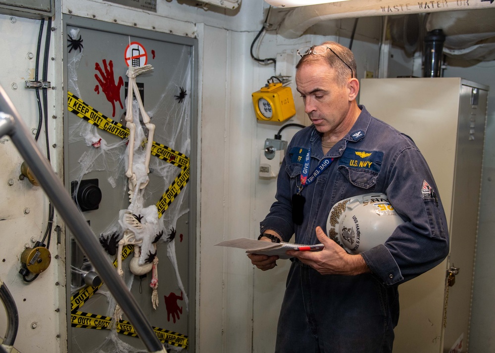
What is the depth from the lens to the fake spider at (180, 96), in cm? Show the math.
Edge pixels: (186, 89), (178, 103)
Real size parallel to the image plane ≈ 8.6 cm
Size in the image = √((186 - 178)² + (103 - 89)²) = 16 px
Focal length ≈ 450 px
Distance from the camera = focal length · real size / size in the image = 450 · 8.6 / 16 = 241.9 cm
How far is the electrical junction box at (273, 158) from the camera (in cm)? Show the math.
Edge pixels: (277, 139), (264, 178)
Real size parallel to the image plane ≈ 25.6 cm
Size in the image = √((277 - 264)² + (178 - 139)²) = 41 px
Distance from the camera = focal length · real size / size in the image = 450 · 25.6 / 41 = 281.0 cm
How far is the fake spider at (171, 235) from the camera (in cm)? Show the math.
Edge pixels: (174, 229), (168, 242)
Real size parallel to the image plane ≈ 8.3 cm
Size in the image = √((174 - 168)² + (242 - 229)²) = 14 px
Distance from the camera = focal length · real size / size in the image = 450 · 8.3 / 14 = 266.8 cm
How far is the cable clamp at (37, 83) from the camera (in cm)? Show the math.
Edge pixels: (24, 84), (50, 84)
Real size parallel to the image plane ≈ 11.0 cm
Size in the image = 50 - 24 = 26 px
Distance from the camera = focal length · real size / size in the image = 450 · 11.0 / 26 = 190.4 cm
